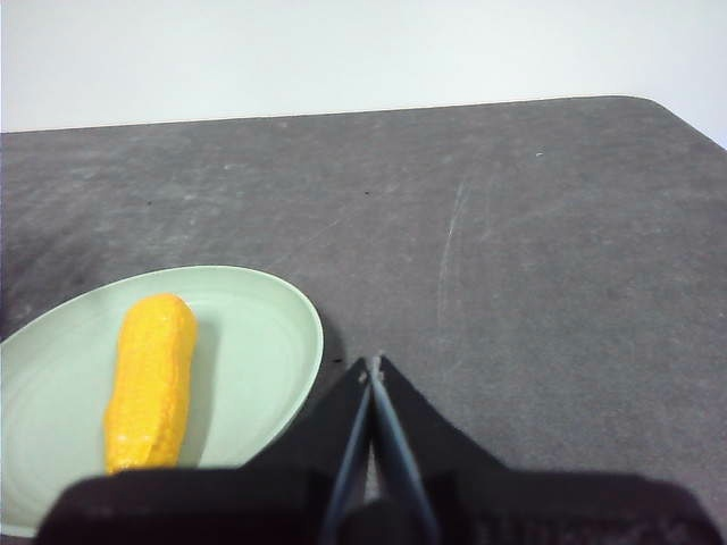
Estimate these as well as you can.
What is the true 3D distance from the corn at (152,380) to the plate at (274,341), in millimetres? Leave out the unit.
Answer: 80
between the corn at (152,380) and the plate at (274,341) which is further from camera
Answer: plate
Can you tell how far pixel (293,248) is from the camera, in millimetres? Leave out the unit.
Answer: 435
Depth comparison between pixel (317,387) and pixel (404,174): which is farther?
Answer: pixel (404,174)
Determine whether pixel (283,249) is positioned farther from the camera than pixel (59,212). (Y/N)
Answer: N.
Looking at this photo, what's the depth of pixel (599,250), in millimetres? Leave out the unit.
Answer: 395
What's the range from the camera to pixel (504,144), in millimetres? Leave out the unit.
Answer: 603
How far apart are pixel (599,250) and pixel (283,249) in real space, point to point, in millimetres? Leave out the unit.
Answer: 253
